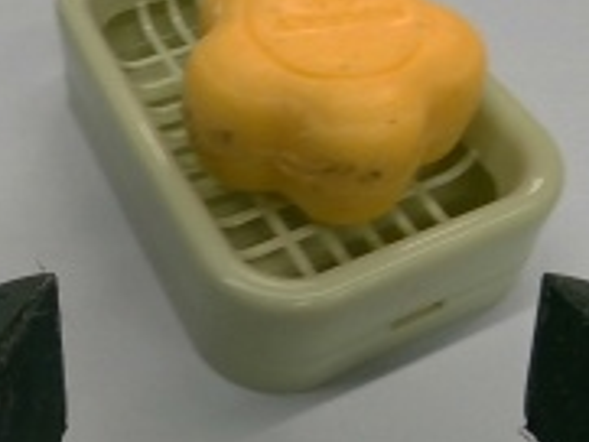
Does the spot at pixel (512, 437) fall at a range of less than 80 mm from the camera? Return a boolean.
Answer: false
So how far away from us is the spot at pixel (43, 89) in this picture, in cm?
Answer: 20.3 cm
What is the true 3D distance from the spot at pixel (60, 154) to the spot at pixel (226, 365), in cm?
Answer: 7.9 cm
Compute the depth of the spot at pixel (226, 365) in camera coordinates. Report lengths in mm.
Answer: 149 mm
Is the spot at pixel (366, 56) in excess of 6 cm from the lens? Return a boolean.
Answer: true
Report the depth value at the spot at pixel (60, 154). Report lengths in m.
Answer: 0.188 m
